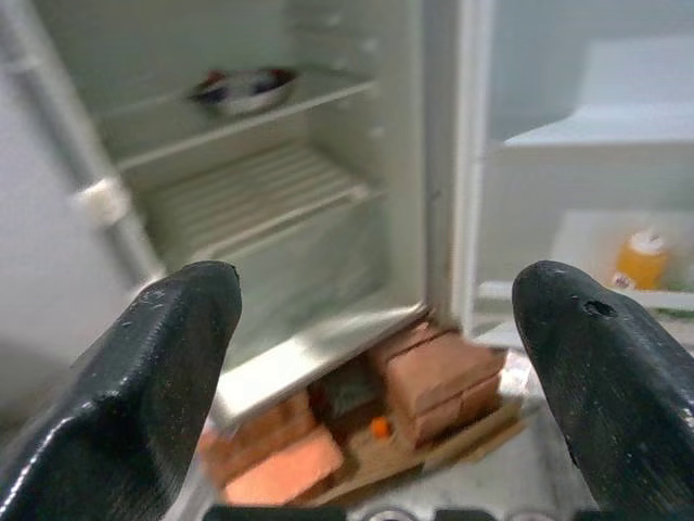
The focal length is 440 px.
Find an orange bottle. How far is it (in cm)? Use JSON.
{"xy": [644, 255], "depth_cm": 59.2}
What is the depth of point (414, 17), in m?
0.553
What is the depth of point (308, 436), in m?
0.867
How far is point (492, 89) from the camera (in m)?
0.490
